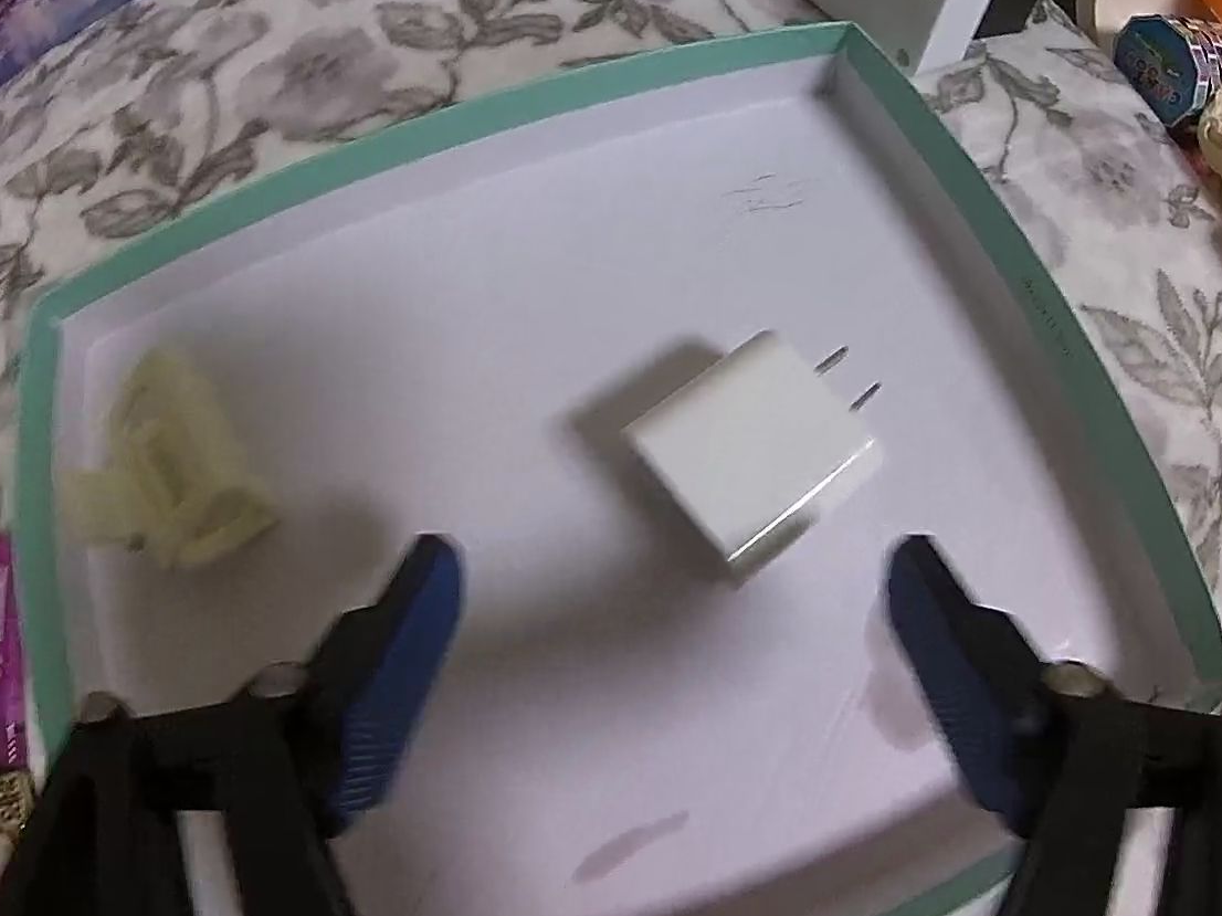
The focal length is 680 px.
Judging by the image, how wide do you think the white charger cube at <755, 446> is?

approx. 4.1 cm

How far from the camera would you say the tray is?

approx. 13.3 cm

